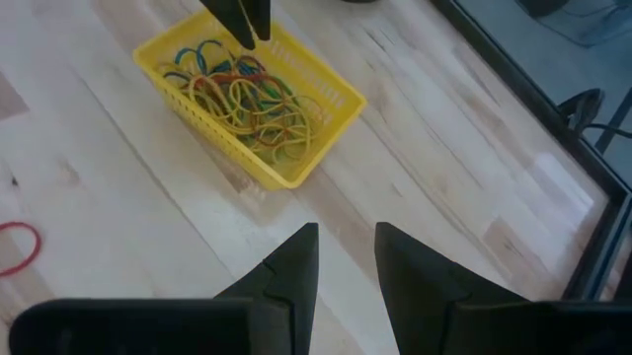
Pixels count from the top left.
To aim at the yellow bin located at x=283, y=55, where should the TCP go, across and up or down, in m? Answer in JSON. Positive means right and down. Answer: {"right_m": -0.042, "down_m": -0.060}
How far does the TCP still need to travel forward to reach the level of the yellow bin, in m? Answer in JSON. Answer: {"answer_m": 0.219}
